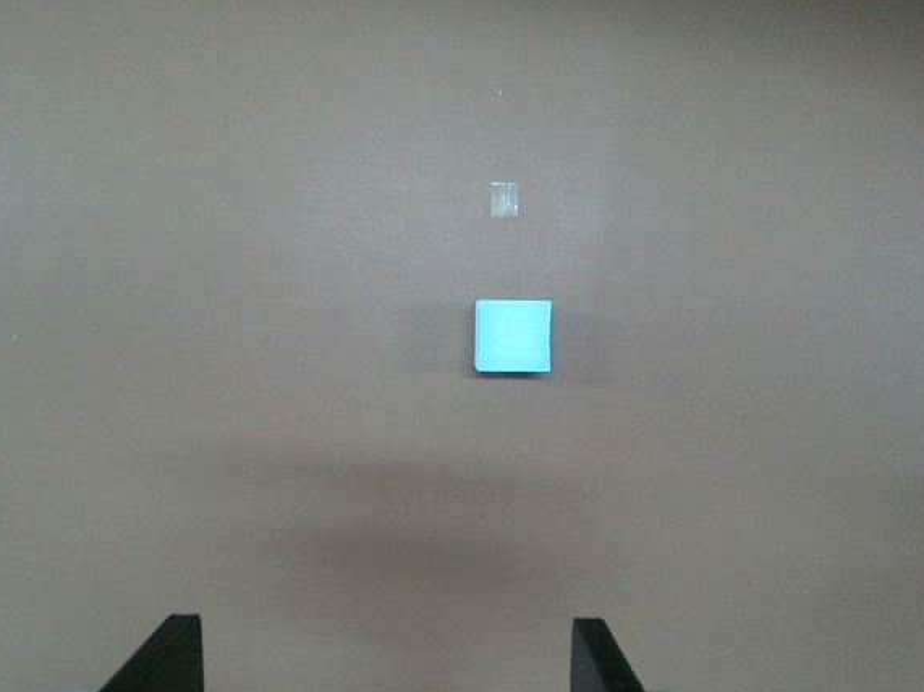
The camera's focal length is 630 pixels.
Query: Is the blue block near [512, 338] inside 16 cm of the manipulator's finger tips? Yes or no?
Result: No
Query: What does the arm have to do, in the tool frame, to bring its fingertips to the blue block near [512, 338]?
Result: Right 8.0 cm; up 7.6 cm; forward 37.7 cm
